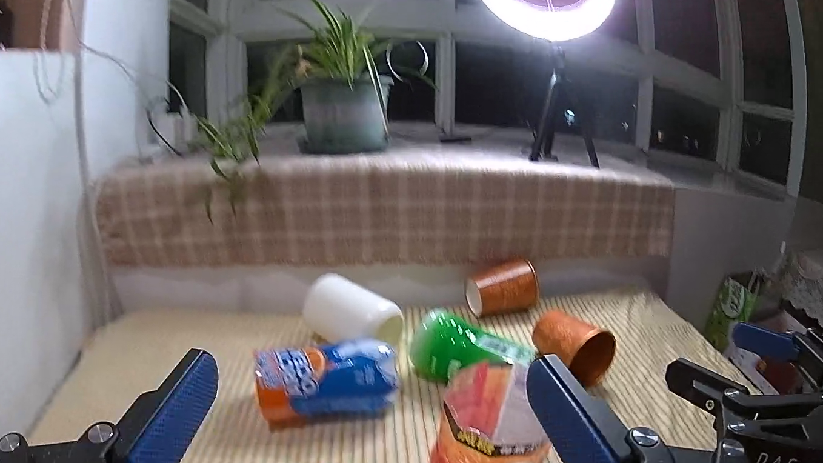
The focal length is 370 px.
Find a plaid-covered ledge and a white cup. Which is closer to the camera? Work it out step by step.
Plaid-covered ledge: at (380, 212), depth ≈ 46.8 cm
White cup: at (350, 309), depth ≈ 37.8 cm
Compare the depths: 37.8 < 46.8
Closer: white cup
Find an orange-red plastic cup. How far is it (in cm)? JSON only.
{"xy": [483, 448], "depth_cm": 18.1}
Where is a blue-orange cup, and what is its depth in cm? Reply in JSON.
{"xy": [326, 382], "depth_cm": 29.3}
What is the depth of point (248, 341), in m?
0.42
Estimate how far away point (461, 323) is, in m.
0.35
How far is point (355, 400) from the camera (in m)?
0.30
